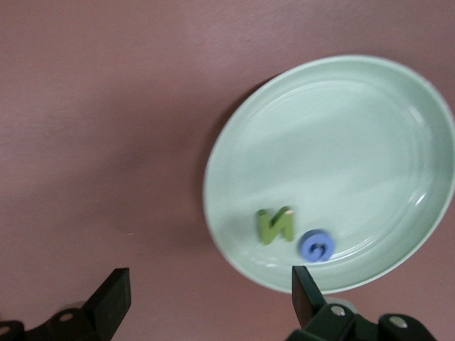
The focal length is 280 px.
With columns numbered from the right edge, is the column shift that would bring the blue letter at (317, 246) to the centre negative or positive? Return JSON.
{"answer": "positive"}
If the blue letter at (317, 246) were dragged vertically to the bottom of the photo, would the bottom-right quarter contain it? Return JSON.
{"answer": "yes"}
